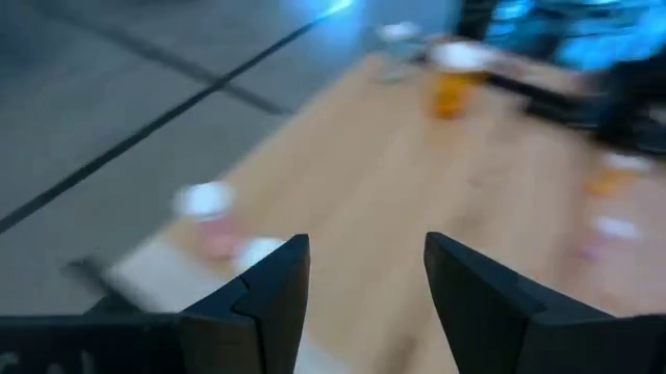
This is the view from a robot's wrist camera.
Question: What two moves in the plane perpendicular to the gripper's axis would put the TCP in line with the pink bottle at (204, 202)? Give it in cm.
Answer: left: 9.3 cm and down: 2.3 cm

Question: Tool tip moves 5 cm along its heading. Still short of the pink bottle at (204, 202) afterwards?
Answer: yes

